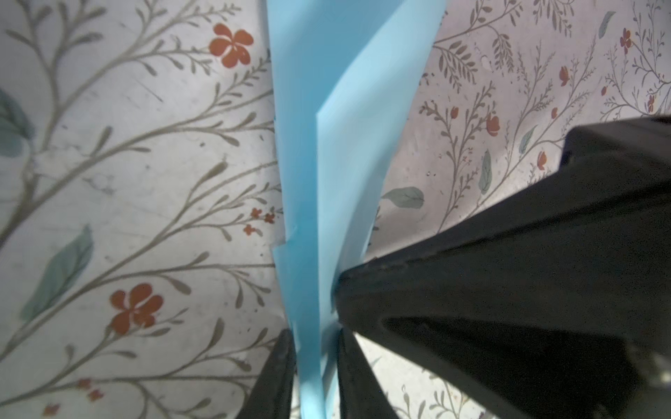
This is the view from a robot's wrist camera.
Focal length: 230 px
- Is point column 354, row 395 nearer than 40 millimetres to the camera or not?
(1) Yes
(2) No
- 2
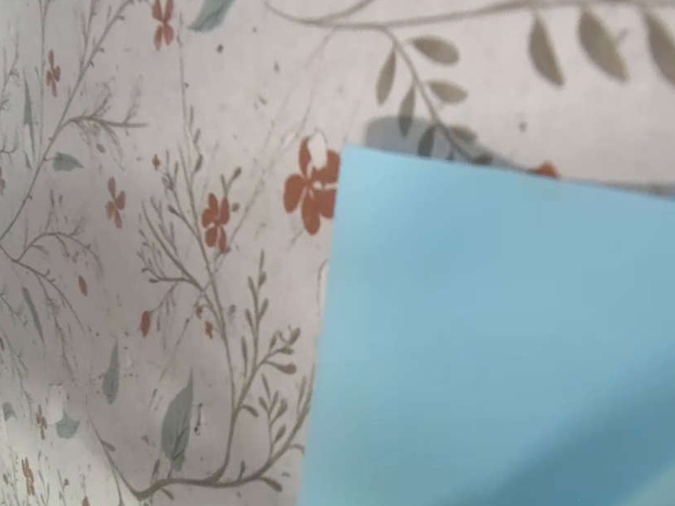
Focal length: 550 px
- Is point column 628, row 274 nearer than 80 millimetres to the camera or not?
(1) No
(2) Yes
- 2
